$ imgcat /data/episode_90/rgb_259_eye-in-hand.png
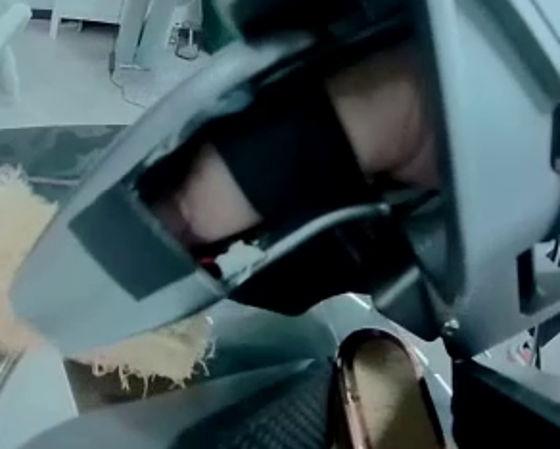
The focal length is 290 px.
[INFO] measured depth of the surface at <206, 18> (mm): 2599
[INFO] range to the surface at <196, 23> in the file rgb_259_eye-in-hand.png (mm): 2581
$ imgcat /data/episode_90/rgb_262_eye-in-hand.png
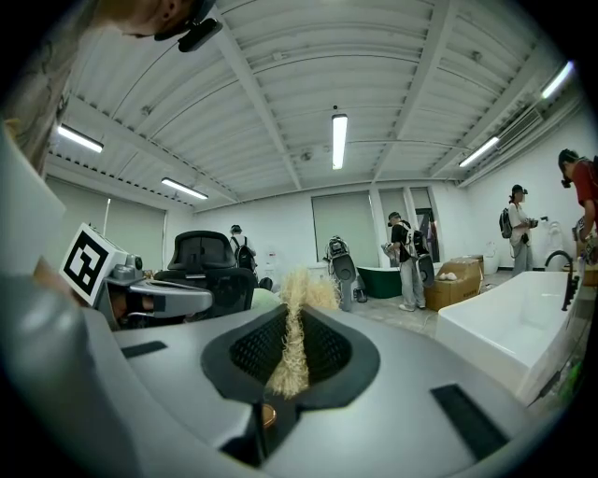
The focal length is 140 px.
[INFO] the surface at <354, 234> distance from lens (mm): 3600
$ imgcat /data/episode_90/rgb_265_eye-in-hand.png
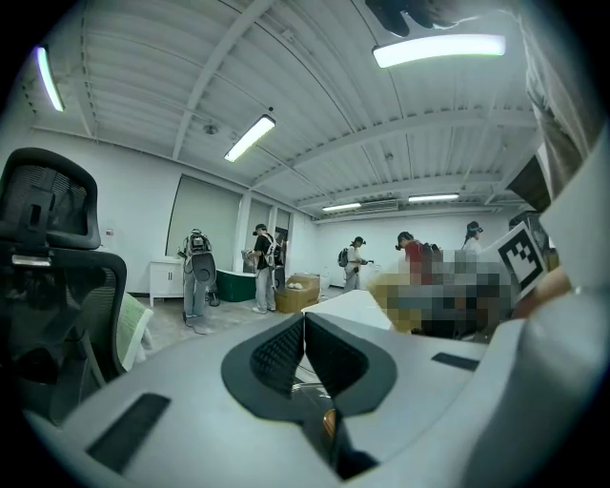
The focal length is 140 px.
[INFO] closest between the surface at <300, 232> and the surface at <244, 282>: surface at <244, 282>
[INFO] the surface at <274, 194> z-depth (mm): 4249
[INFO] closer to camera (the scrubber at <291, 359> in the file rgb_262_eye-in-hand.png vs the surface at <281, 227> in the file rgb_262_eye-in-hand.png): scrubber at <291, 359> in the file rgb_262_eye-in-hand.png
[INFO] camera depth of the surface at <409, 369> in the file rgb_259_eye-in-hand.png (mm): 73
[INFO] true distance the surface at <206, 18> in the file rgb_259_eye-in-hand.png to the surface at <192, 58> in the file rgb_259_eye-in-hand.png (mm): 465
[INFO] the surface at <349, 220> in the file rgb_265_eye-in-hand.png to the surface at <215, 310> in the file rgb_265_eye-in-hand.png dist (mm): 4824
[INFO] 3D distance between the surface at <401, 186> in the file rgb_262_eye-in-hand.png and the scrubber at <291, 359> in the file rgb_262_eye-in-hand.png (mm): 4723
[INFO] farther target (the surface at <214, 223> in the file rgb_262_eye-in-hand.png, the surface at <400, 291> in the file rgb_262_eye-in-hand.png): surface at <214, 223> in the file rgb_262_eye-in-hand.png
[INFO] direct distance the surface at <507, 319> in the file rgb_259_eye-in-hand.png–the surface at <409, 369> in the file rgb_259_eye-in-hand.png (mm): 45
